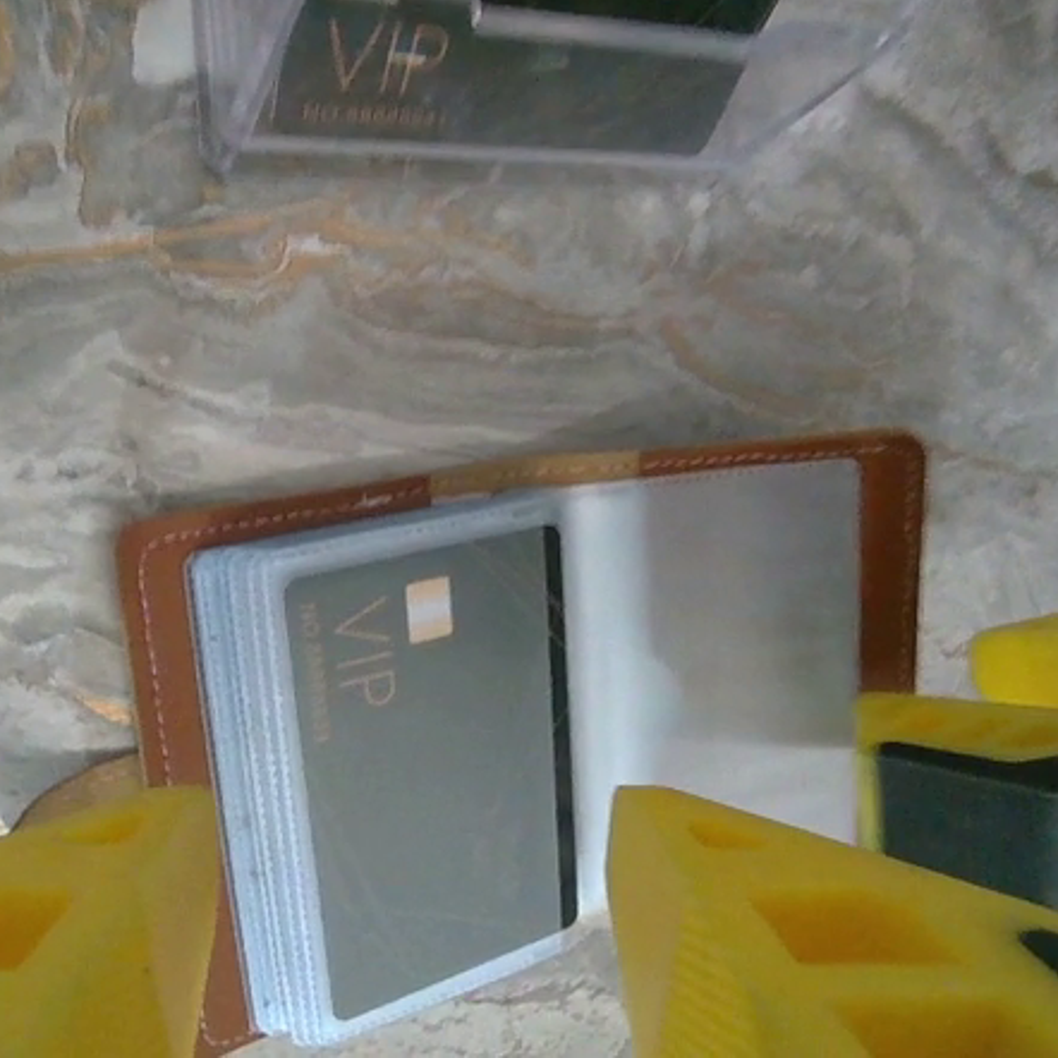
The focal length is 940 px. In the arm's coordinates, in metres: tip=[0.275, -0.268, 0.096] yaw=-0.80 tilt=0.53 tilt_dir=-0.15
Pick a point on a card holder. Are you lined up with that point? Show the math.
Card holder: pixel (712, 628)
Where the gripper would land: (239, 652)
Offset right in the picture ≈ 0.097 m
Offset up in the picture ≈ -0.008 m (measured in the arm's xy plane; from this camera angle, the point appears above the landing spot)
Picture right, in the arm's axes = (cos(yaw), sin(yaw)) = (cos(-0.80), sin(-0.80)) = (0.697, -0.717)
Picture up, in the arm's axes = (-sin(yaw), cos(yaw)) = (0.717, 0.697)
Move = offset right × picture right + offset up × picture up = 0.097 × (0.697, -0.717) + (-0.008) × (0.717, 0.697) = (0.062, -0.075) m
Target = tip + move = (0.275, -0.268) + (0.062, -0.075) = (0.337, -0.343) m
Length of the move = √(0.062² + (-0.075)²) = 0.097 m
Lined up (within 0.02 m)? 0.097 ≥ 0.02, so no
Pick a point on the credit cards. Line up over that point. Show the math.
Credit cards: pixel (424, 771)
Where the gripper would land: (239, 652)
Offset right in the picture ≈ 0.034 m
Offset up in the picture ≈ -0.028 m
Picture right, in the arm's axes = (cos(yaw), sin(yaw)) = (cos(-0.80), sin(-0.80)) = (0.697, -0.717)
Picture up, in the arm's axes = (-sin(yaw), cos(yaw)) = (0.717, 0.697)
Move = offset right × picture right + offset up × picture up = 0.034 × (0.697, -0.717) + (-0.028) × (0.717, 0.697) = (0.004, -0.044) m
Target = tip + move = (0.275, -0.268) + (0.004, -0.044) = (0.279, -0.312) m
Length of the move = √(0.004² + (-0.044)²) = 0.044 m
Lined up before moving (within 0.02 m)? 0.044 ≥ 0.02, so no
